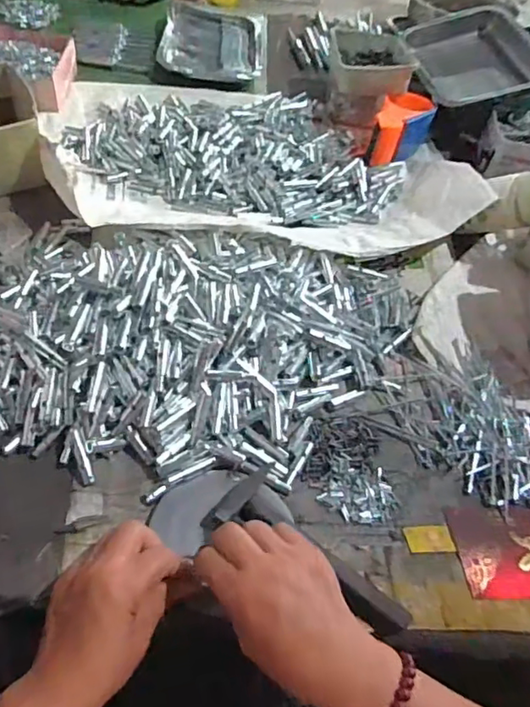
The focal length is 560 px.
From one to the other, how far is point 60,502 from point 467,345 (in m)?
0.507

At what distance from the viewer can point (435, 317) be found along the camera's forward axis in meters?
0.726

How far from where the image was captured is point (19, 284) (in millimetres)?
594

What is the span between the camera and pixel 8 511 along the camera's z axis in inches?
18.23

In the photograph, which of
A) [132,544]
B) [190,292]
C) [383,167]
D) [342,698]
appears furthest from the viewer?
[383,167]

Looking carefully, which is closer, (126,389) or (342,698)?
(342,698)

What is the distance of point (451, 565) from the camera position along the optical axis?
51.4 centimetres

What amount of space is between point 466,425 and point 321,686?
33.8 centimetres

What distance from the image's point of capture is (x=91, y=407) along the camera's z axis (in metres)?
0.502

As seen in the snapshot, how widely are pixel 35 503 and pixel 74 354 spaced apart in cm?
14.1

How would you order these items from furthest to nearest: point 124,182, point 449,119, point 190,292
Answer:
point 449,119 → point 124,182 → point 190,292

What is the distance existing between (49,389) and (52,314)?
0.081 metres

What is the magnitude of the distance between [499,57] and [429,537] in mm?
939

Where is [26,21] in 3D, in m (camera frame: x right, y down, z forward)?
(-0.465, -0.643, 1.062)

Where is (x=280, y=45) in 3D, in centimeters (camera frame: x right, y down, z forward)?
(2.7, -64.5, 120.4)

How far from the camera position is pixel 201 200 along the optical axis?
78.3 centimetres

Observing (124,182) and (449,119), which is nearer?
(124,182)

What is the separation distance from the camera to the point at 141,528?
1.415 feet

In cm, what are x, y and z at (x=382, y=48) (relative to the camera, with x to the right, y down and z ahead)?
(20.9, -55.7, 107.1)

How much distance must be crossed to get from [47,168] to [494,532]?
0.638m

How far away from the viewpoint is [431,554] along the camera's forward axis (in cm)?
51.6

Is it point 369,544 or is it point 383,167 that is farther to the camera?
point 383,167

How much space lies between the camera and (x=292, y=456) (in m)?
0.547
